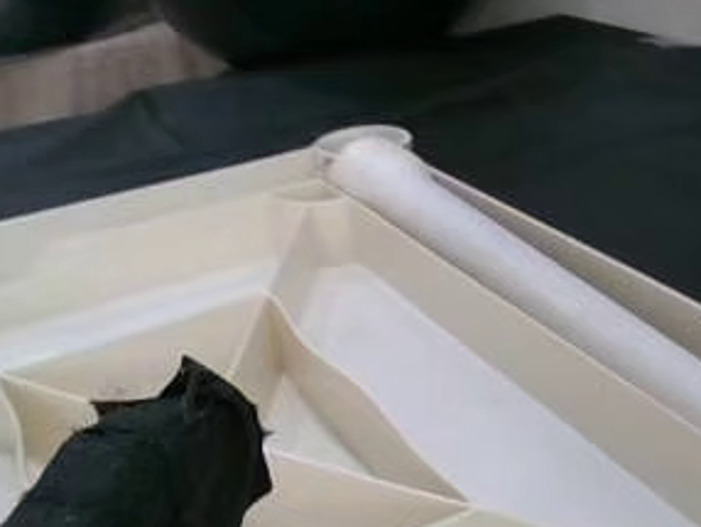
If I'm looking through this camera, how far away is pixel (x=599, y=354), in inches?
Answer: Close to 13.5 inches.
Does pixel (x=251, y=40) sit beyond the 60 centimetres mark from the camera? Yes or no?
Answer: Yes
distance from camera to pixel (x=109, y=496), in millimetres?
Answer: I'd say 77 millimetres.
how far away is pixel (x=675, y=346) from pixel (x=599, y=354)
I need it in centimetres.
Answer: Straight line: 2.7 centimetres.
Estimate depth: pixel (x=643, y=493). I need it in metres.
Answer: Close to 0.297 metres.
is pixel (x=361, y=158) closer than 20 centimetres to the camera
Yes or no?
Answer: No
